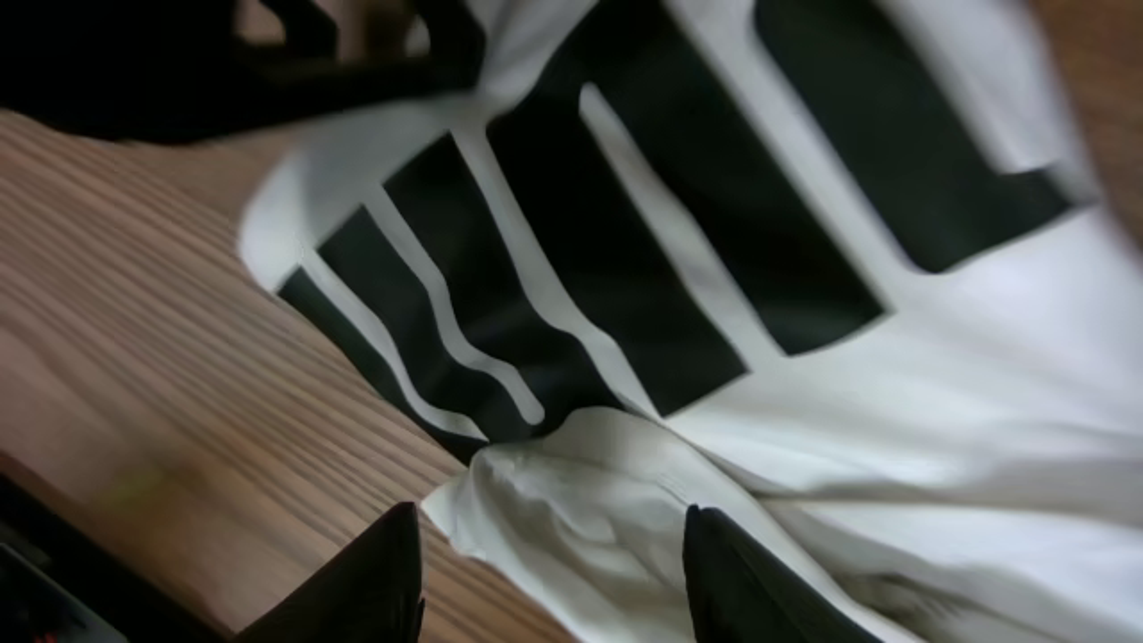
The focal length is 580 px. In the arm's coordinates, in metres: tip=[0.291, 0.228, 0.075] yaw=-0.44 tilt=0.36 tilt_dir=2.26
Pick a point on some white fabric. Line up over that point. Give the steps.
White fabric: at (931, 445)
Going straight down, the gripper lands at: (656, 369)
Gap right in the picture ≈ 0.072 m
Gap up in the picture ≈ -0.012 m
Picture right, in the arm's axes = (cos(yaw), sin(yaw)) = (cos(-0.44), sin(-0.44)) = (0.905, -0.426)
Picture up, in the arm's axes = (-sin(yaw), cos(yaw)) = (0.426, 0.905)
Move = gap right * picture right + gap up * picture up = 0.072 * (0.905, -0.426) + (-0.012) * (0.426, 0.905) = (0.060, -0.042) m
New position = tip + move = (0.291, 0.228) + (0.060, -0.042) = (0.351, 0.186) m
Length of the move = sqrt(0.060^2 + (-0.042)^2) = 0.073 m
Lined up before the move (within 0.02 m)? 0.073 >= 0.02, so no
